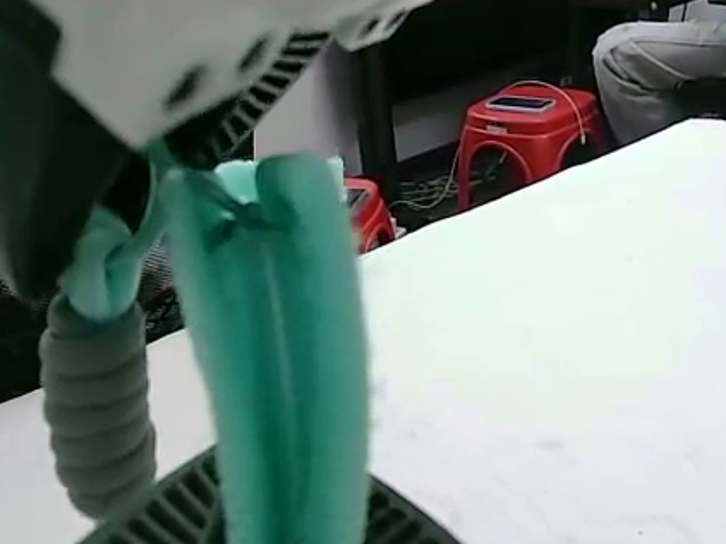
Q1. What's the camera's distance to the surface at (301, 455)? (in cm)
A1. Maybe 9.6 centimeters.

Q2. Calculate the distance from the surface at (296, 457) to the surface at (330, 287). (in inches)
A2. I'd say 0.9 inches.

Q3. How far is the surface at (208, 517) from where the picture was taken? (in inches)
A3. Its depth is about 4.1 inches.

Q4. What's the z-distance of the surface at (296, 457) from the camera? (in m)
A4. Looks like 0.096 meters.

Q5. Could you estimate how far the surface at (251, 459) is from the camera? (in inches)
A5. Estimated at 3.8 inches.

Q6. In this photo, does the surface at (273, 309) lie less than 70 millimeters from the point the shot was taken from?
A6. no

